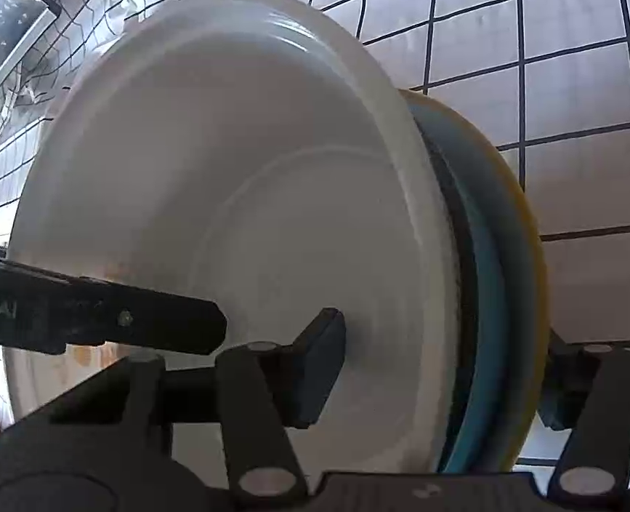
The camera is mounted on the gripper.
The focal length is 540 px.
please estimate depth for the spot at pixel 133,149 Answer: 14.6 centimeters.
closer one? the spot at pixel 229,49 / the spot at pixel 163,134 Answer: The spot at pixel 229,49.
What's the depth to the spot at pixel 200,414? Answer: 9.1 centimeters.
